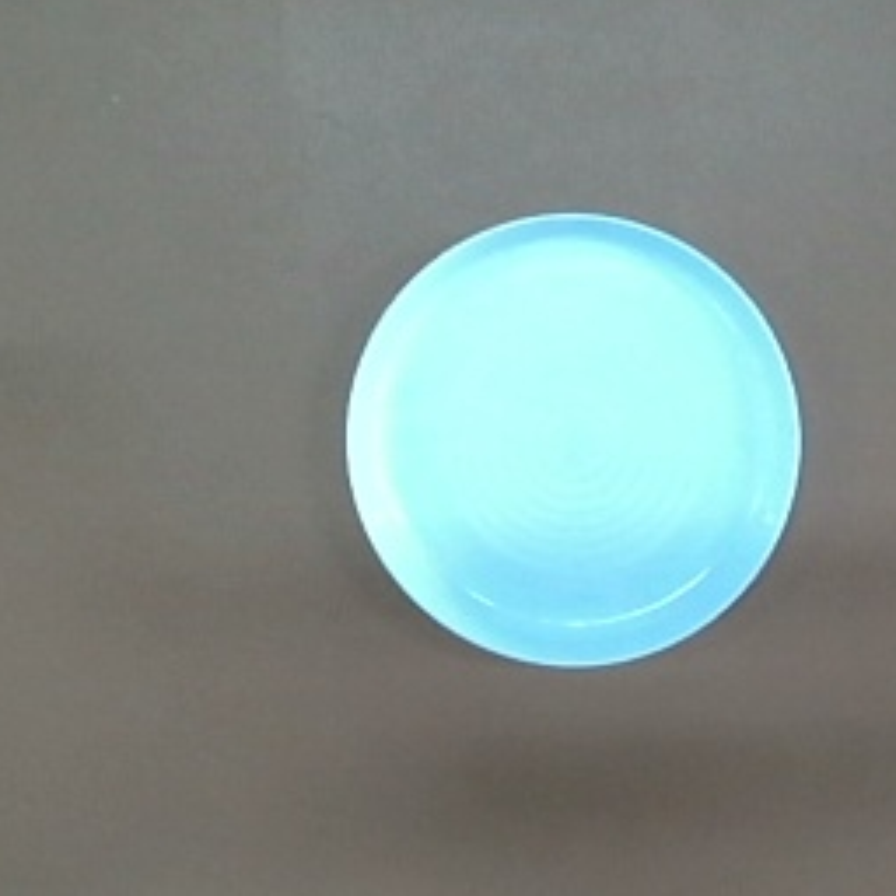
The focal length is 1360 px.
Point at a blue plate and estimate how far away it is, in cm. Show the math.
Position in the image: (572, 404)
Edges: (348, 441), (799, 441)
Size in the image = 799 - 348 = 451 px
Physical size ≈ 18.5 cm
Depth = focal length × physical size / size in the image = 1360 × 18.5 / 451 = 55.8 cm
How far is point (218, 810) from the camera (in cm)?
61.0
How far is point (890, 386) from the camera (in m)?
0.565
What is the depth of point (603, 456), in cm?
56.7
